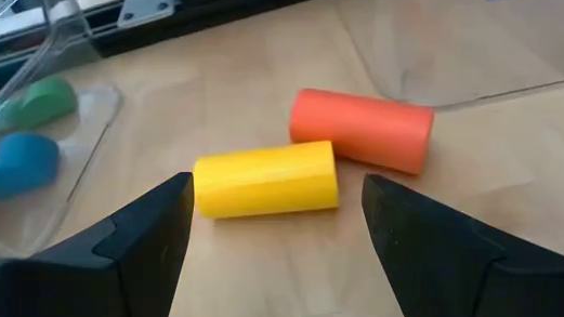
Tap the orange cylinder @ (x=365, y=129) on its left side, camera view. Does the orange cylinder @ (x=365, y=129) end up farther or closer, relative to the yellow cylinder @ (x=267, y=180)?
farther
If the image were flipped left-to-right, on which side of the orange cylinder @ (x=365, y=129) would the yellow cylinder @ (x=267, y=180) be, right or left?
right
